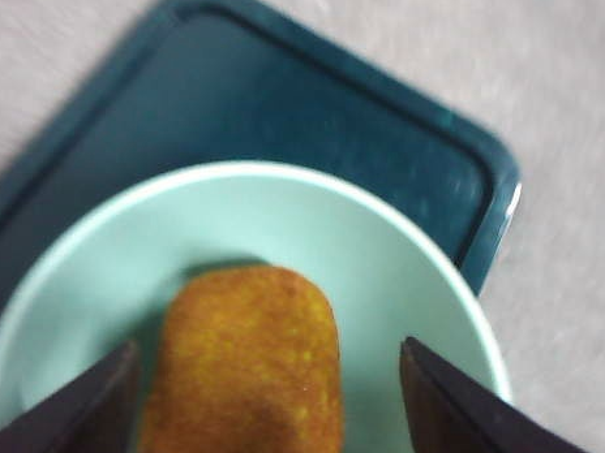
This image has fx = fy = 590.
The gripper backs away from the teal-green bowl @ (104, 281) by moving to the right.
If the orange-brown fruit @ (244, 392) were picked up and set down at the teal-green bowl @ (104, 281), it would have traveled across the image to the left.
